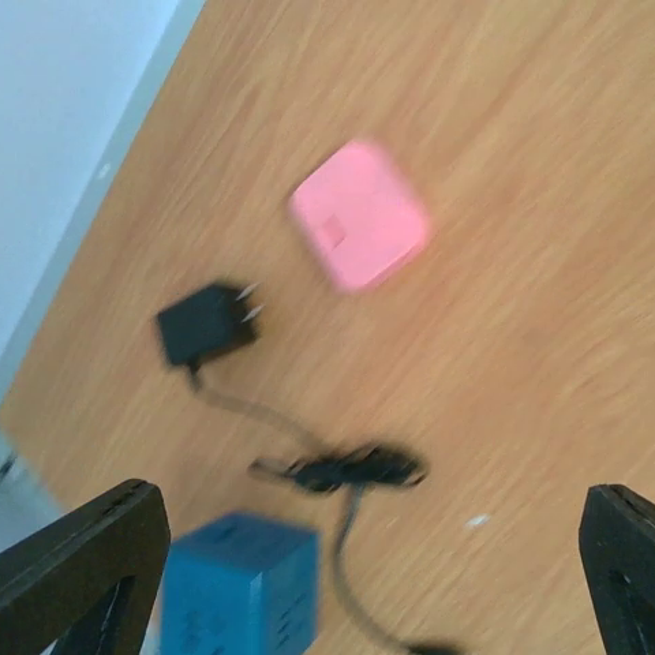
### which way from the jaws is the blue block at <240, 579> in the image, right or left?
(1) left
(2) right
(1) left

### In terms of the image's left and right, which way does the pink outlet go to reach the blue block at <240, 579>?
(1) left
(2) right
(1) left

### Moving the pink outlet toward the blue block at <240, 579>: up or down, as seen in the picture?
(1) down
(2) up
(1) down

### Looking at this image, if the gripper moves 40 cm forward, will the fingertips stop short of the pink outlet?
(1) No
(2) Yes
(1) No

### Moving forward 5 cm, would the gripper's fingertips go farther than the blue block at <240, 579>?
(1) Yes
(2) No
(2) No

